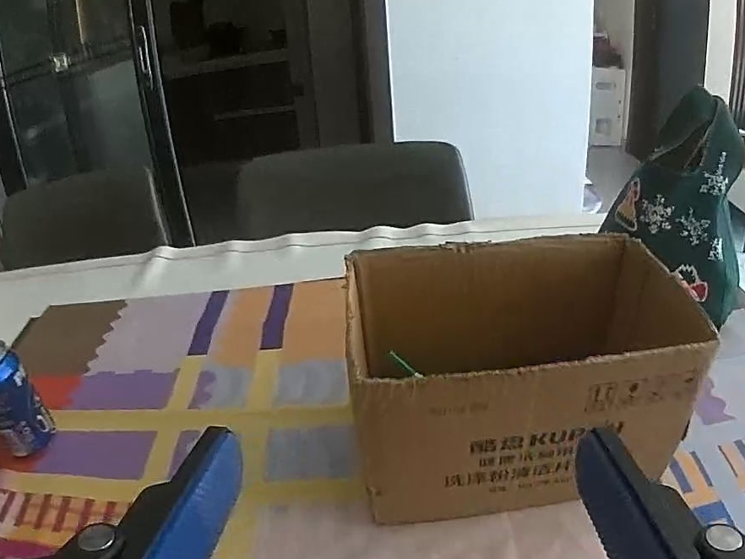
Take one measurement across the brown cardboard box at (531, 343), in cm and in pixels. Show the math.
Actual size ~ 20.0 cm
Opposite edges: (522, 241), (546, 503)
Size in the image = sqrt((546 - 522)**2 + (503 - 241)**2) = 263 px
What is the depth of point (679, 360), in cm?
28.1
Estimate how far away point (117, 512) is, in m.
0.358
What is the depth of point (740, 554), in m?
0.063
